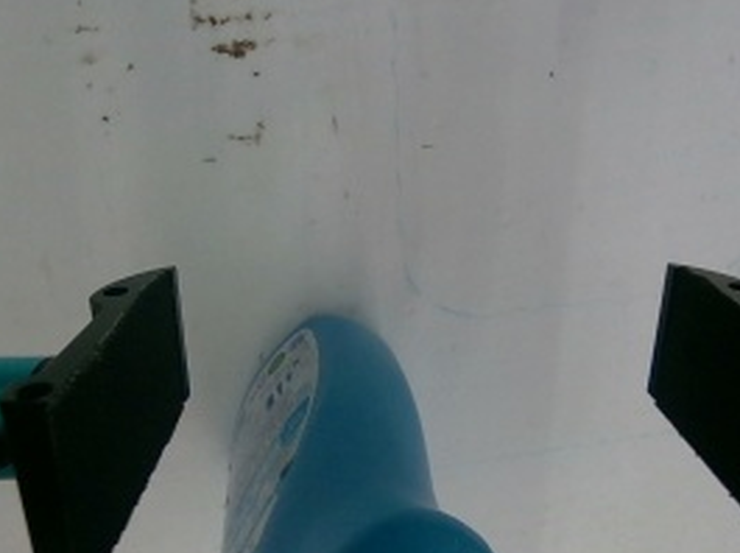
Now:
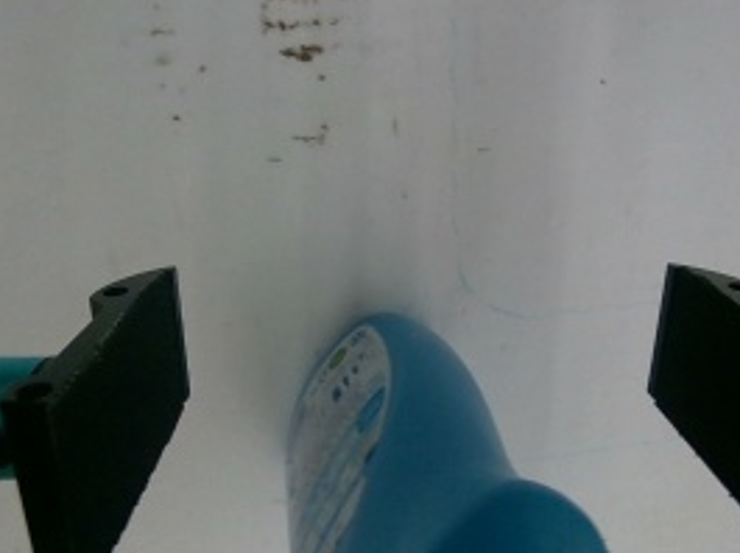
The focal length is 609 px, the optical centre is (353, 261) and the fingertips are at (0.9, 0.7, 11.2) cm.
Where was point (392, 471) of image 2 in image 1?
[300, 490]
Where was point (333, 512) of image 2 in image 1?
[250, 528]
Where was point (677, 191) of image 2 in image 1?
[631, 185]
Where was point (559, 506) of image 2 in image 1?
[453, 535]
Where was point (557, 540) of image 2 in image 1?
out of view
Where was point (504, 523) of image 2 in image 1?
out of view
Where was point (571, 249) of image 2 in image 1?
[521, 247]
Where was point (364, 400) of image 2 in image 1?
[290, 411]
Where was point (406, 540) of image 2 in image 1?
out of view
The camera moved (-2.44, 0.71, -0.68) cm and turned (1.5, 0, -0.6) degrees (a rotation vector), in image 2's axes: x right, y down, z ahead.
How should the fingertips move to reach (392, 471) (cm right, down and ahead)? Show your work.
In image 1: (300, 490)
Lens distortion: small
Corrected for the turn = (300, 490) rotated by (-1.5, 0, 0.6) degrees = (297, 508)
Disparity in x = 297 - 392 = -95 px
Pixels from centre = 297 - 353 = -56 px
Depth = (focal length * move right - pixels from centre * move ahead) / disparity = (609 * (-2.44) - (-56) * (-0.68)) / (-95) = (-1485.96 - 38.08) / (-95) = -1524.04 / (-95) = 16.0 cm
Right of the camera = (x - centre x) * depth / focal length = (392 - 353) * 16.0 / 609 = 1.0 cm
Down from the camera = (y - centre y) * depth / focal length = (471 - 261) * 16.0 / 609 = 5.5 cm
From the fingertips = (right, down, depth) - fingertips = (1.0, 5.5, 16.0) - (0.9, 0.7, 11.2) = (0.1, 4.8, 4.8) cm
Would the fingertips close on that exact spot? no
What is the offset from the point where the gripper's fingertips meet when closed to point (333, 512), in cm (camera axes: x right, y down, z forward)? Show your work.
In image 1: (250, 528)
Lens distortion: small
Corrected for the turn = (250, 528) rotated by (-1.5, 0, 0.6) degrees = (246, 546)
Disparity in x = 246 - 333 = -87 px
Pixels from centre = 246 - 353 = -107 px
Depth = (focal length * move right - pixels from centre * move ahead) / disparity = (609 * (-2.44) - (-107) * (-0.68)) / (-87) = (-1485.96 - 72.76) / (-87) = -1558.72 / (-87) = 17.9 cm
Right of the camera = (x - centre x) * depth / focal length = (333 - 353) * 17.9 / 609 = -0.6 cm
Down from the camera = (y - centre y) * depth / focal length = (512 - 261) * 17.9 / 609 = 7.4 cm
From the fingertips = (right, down, depth) - fingertips = (-0.6, 7.4, 17.9) - (0.9, 0.7, 11.2) = (-1.5, 6.7, 6.7) cm
Would the fingertips close on that exact spot? no
